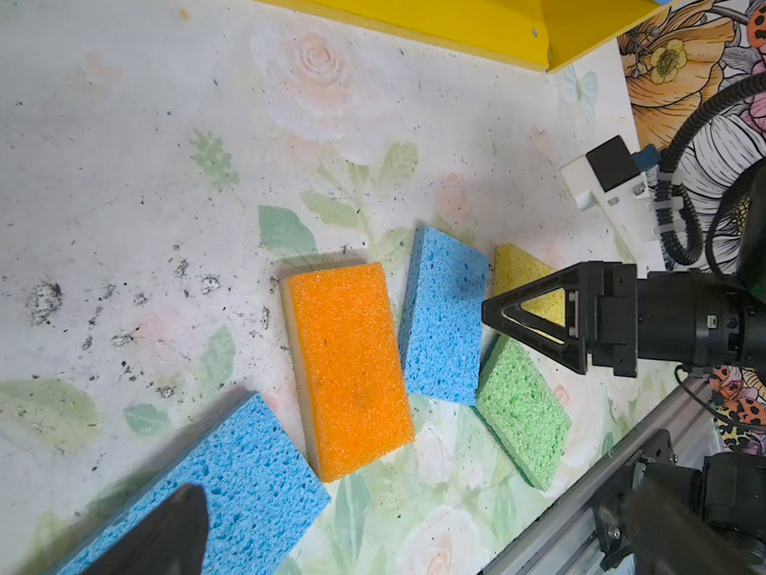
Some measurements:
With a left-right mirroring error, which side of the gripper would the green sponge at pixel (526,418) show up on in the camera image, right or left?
left
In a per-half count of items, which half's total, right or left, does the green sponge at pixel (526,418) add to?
right
